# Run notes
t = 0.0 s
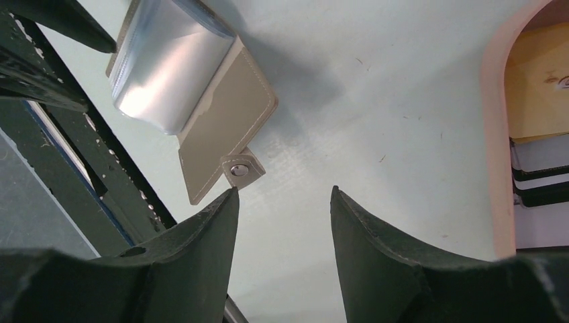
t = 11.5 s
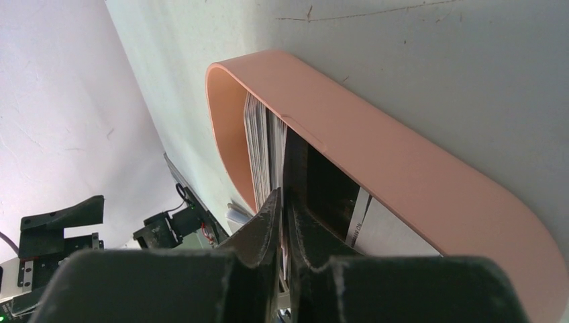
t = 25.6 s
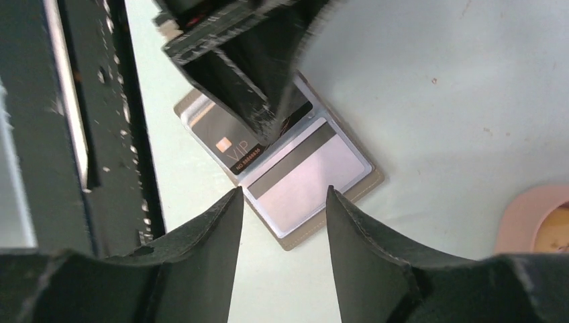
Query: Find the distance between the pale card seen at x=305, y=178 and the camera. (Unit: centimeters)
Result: 23.3 cm
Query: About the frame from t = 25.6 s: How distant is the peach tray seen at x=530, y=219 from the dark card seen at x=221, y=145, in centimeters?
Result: 22.8 cm
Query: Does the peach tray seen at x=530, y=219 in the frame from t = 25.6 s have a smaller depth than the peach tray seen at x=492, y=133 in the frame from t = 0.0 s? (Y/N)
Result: N
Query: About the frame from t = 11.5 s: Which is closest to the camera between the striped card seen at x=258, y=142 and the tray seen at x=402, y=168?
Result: the tray
